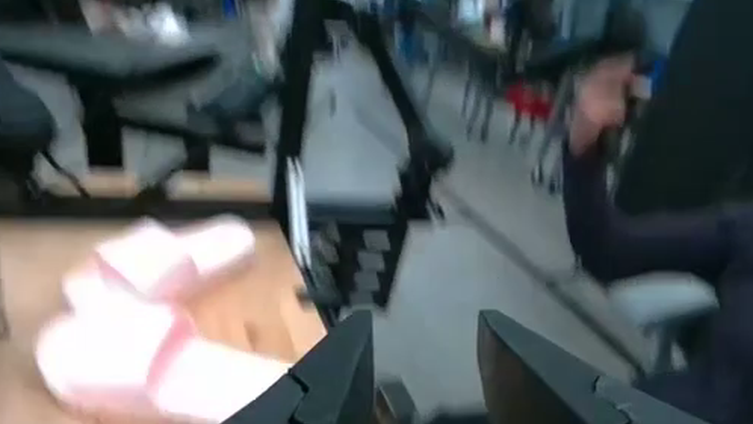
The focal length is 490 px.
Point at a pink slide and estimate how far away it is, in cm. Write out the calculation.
Location: (129, 367)
Opposite edges: (157, 422), (166, 305)
Apparent span = √((166 − 157)² + (422 − 305)²) = 117 px
True span ≈ 10.4 cm
Depth = focal length × true span ÷ apparent span = 490 × 10.4 ÷ 117 = 43.6 cm
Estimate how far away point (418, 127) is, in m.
0.826
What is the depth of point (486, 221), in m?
3.168
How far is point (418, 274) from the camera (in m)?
2.420
